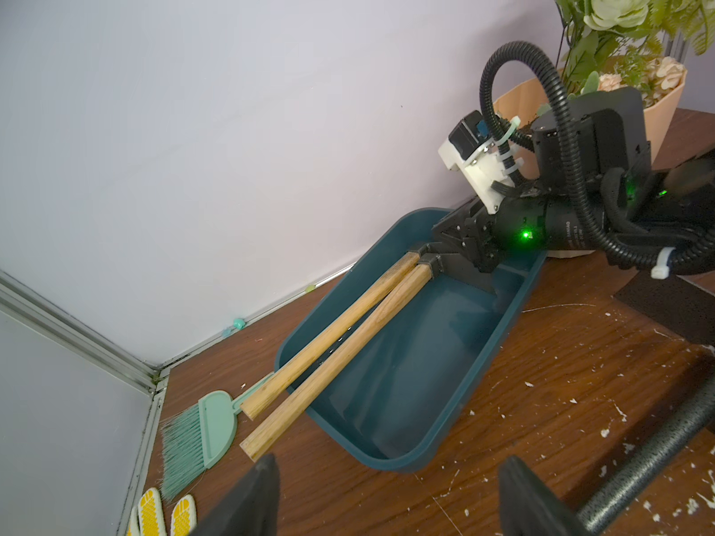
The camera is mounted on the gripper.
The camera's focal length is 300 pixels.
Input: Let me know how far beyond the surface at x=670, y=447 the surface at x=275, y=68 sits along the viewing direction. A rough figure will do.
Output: about 0.23m
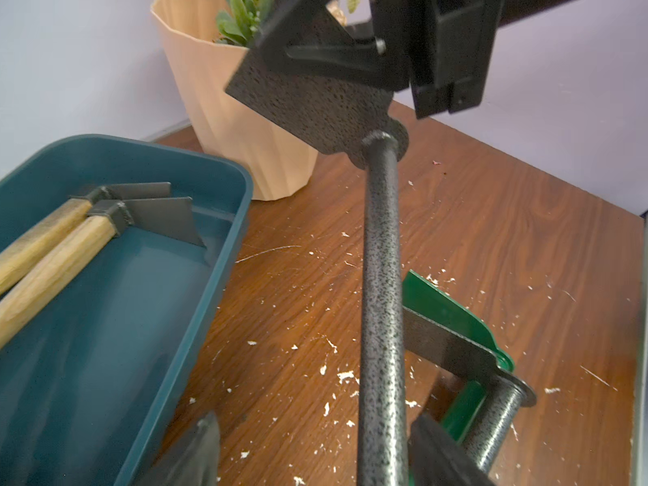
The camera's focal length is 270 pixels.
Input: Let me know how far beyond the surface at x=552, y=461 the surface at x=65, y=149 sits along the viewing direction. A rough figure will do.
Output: about 0.07m
